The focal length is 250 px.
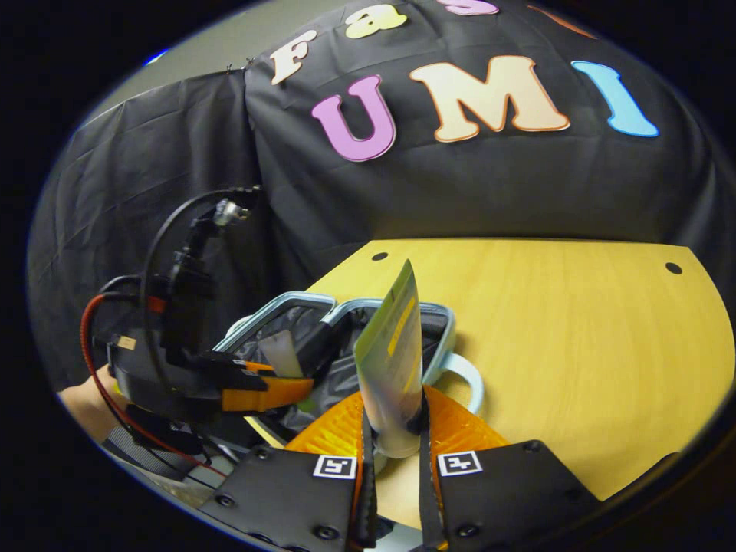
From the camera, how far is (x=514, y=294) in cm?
43.4

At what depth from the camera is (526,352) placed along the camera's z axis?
1.010ft

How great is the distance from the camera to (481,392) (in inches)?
9.33

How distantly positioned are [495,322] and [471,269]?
0.212 m

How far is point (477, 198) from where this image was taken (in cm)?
61.1

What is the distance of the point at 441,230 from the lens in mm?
735

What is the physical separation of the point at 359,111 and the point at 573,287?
2.610ft

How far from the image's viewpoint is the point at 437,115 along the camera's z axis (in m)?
0.511

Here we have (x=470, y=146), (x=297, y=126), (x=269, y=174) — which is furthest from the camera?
(x=269, y=174)

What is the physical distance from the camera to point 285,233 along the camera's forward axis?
1081mm

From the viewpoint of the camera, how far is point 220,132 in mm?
668

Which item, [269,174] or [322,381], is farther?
[269,174]

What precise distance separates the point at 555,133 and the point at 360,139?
570mm

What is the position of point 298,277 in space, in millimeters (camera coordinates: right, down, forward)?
(-327, 5, 1120)

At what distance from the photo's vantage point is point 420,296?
540 millimetres

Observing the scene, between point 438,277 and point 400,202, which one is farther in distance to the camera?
point 400,202

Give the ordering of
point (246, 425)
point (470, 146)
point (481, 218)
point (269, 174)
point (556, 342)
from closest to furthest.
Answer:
point (246, 425), point (556, 342), point (470, 146), point (481, 218), point (269, 174)

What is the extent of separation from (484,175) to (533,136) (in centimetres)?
19.7

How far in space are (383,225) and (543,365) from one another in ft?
2.287

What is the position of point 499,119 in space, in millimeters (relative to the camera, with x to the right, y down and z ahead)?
(317, -463, 434)

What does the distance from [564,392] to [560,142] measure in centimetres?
62.7

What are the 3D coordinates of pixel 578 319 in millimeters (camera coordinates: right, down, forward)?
(367, 85, 306)

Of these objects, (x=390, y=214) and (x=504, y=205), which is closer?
(x=504, y=205)
